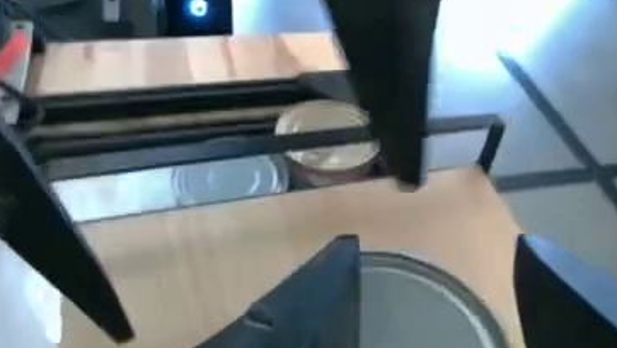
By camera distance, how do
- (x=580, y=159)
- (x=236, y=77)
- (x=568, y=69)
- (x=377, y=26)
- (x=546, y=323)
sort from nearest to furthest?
(x=546, y=323)
(x=377, y=26)
(x=236, y=77)
(x=580, y=159)
(x=568, y=69)

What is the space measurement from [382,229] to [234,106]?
0.934 feet

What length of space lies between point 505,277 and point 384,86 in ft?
0.421

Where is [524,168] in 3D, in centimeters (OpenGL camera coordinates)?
(68.6, 1.9, -170.3)

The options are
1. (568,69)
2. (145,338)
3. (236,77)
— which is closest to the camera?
(145,338)

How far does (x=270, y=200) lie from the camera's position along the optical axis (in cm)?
26.8

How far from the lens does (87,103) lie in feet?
1.630

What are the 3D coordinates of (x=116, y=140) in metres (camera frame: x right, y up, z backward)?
(-0.154, 0.027, -0.489)

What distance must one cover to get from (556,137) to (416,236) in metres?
1.770

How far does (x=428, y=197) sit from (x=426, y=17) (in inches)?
5.68

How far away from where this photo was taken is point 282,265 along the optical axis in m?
0.241

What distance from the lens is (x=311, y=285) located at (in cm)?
8.3

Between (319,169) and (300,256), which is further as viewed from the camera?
(319,169)

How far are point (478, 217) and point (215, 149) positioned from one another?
25.6 centimetres

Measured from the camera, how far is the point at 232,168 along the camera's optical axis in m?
0.452

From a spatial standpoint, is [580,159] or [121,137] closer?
[121,137]

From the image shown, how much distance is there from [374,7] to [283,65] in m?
0.438

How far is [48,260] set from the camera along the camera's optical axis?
119mm

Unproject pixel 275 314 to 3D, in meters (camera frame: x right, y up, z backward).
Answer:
(-0.004, -0.018, -0.074)

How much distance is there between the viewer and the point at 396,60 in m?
0.149

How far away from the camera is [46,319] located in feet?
1.263

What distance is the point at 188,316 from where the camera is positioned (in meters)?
0.222

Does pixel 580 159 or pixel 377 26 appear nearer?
pixel 377 26
